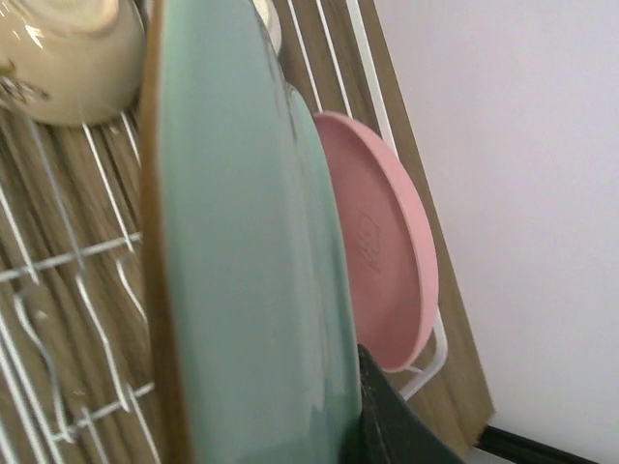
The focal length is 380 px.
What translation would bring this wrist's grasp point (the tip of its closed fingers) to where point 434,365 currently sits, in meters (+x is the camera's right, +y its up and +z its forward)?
(0.169, -0.145, 0.408)

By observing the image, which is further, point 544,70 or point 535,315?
point 535,315

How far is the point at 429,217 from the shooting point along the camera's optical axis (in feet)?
1.788

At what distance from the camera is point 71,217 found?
27.4 centimetres

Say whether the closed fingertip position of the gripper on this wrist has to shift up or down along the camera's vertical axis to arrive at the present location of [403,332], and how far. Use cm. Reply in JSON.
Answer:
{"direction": "down", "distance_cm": 3.2}

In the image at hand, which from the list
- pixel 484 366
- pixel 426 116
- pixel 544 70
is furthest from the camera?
pixel 484 366

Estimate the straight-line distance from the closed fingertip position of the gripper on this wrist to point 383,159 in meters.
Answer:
0.147

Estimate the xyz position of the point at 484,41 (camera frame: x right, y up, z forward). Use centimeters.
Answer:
(20.2, 21.9, 42.8)

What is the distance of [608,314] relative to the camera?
0.434 meters

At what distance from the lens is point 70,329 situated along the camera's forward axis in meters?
0.268

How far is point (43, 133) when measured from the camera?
26.7 centimetres

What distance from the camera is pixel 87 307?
272 mm

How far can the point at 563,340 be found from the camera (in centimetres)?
48.4

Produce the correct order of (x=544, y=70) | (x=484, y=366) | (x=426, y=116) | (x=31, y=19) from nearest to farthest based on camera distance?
(x=31, y=19), (x=544, y=70), (x=426, y=116), (x=484, y=366)

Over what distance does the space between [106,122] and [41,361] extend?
180mm

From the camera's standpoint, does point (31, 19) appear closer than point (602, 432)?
Yes

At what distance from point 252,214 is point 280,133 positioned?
20mm

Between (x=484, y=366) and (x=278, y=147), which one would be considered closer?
(x=278, y=147)

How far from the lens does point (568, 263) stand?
44.7 centimetres

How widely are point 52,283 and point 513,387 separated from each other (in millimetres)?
610

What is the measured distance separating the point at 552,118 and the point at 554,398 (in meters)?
0.384

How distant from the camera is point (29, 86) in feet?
0.742

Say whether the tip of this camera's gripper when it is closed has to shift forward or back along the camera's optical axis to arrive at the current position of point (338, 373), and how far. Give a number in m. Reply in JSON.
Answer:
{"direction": "back", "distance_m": 0.023}

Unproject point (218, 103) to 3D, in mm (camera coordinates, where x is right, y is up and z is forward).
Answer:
(-16, 22, 66)

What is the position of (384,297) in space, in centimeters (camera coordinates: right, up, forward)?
(5.7, -4.9, 28.2)

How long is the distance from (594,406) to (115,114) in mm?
639

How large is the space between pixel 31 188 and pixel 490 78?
468 mm
